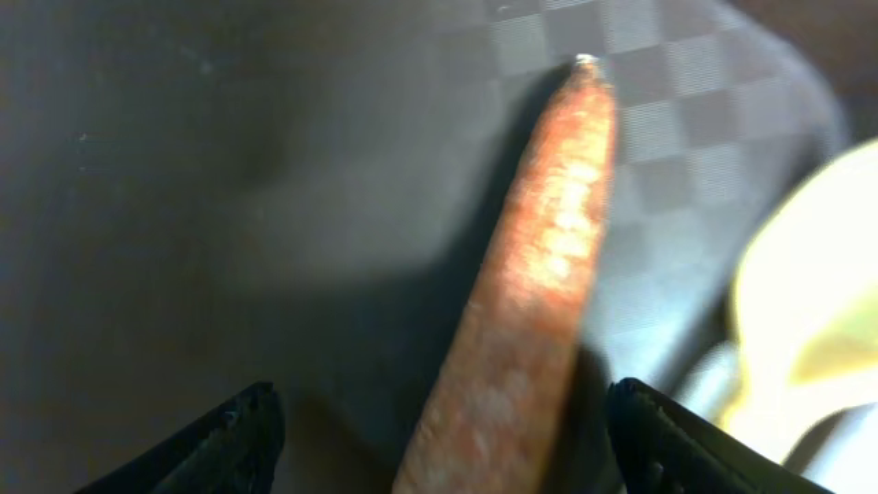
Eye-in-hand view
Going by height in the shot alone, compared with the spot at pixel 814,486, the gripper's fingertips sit higher.
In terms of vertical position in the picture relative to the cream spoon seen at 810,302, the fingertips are further down.
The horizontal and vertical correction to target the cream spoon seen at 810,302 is 8.0 cm to the right and 2.0 cm up.
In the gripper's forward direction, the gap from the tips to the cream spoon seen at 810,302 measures 1.0 cm.
